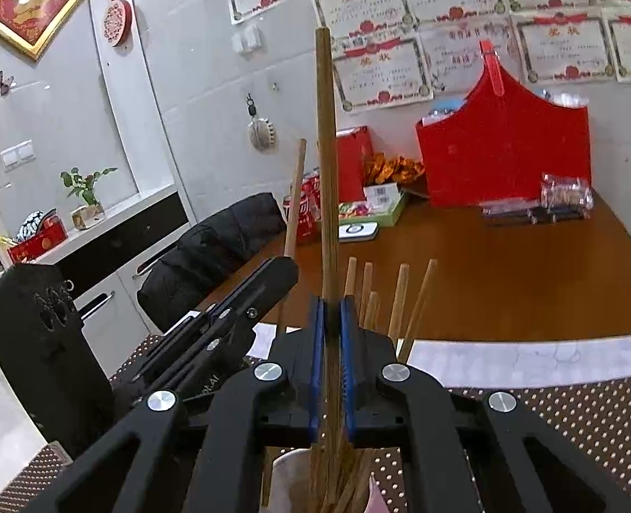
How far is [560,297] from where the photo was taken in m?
0.390

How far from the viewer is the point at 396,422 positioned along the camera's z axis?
68 millimetres

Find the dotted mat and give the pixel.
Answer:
[609,433]

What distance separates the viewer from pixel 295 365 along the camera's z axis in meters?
0.085

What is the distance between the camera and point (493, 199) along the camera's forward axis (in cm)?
70.9

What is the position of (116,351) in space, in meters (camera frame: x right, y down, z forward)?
(-0.778, 0.391, 1.150)

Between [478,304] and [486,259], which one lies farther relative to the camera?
[486,259]

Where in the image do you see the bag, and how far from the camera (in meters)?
[503, 144], 0.632 meters

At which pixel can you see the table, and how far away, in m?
[497,277], 0.484 m

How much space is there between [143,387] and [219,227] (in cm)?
77.0

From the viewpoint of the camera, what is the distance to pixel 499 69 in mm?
546

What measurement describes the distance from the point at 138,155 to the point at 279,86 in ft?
2.837

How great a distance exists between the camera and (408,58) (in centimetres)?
79.9

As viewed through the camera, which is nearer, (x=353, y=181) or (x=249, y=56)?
(x=353, y=181)

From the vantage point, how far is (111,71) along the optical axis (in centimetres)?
127.0

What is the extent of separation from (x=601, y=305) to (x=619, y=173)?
64.2cm

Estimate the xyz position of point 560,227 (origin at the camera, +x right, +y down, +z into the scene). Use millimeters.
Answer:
(471, -45, 537)

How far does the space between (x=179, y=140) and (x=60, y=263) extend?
0.713 meters

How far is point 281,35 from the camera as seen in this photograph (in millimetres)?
912

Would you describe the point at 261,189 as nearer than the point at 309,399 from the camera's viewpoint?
No
